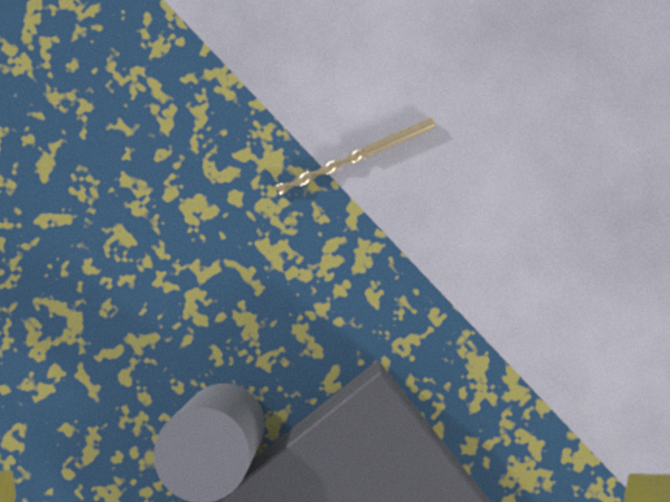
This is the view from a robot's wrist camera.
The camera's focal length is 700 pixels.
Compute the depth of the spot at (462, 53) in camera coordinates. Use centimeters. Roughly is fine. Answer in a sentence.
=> The depth of the spot at (462, 53) is 26cm.
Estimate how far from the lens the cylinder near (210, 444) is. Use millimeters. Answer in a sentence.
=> The z-distance from the camera to the cylinder near (210, 444) is 227mm.
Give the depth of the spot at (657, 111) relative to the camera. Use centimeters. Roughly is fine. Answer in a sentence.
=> The camera is separated from the spot at (657, 111) by 26cm.
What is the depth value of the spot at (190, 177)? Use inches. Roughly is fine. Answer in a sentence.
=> The spot at (190, 177) is at a depth of 10in.
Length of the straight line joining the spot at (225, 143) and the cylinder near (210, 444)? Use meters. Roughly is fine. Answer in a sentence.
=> The straight-line distance between the spot at (225, 143) and the cylinder near (210, 444) is 0.11m.
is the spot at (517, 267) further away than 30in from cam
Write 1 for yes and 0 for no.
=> 0
